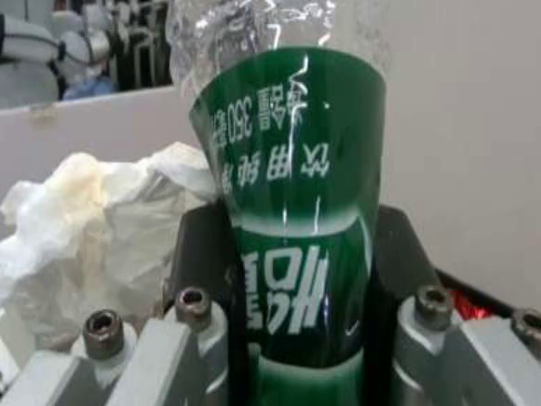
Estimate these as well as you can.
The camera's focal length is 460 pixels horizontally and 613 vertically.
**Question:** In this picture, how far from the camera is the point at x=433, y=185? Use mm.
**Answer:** Around 1196 millimeters.

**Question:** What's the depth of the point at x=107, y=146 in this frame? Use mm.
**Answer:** Around 945 millimeters.

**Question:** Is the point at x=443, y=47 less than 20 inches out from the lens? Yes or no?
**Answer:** No.

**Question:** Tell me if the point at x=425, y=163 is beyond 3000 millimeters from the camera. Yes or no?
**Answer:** No.

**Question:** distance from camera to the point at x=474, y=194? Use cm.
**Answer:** Around 111.5 centimeters.

